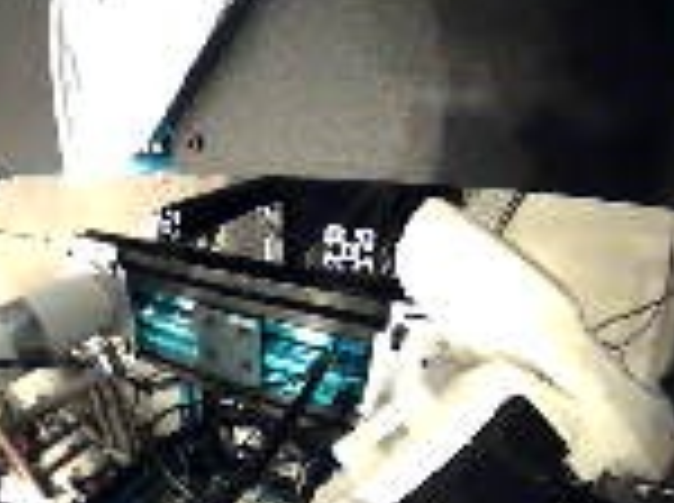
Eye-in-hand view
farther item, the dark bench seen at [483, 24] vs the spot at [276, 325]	spot at [276, 325]
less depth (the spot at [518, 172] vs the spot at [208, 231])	spot at [518, 172]
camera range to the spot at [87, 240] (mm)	389
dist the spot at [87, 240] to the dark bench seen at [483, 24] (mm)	496
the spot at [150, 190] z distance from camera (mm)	1258
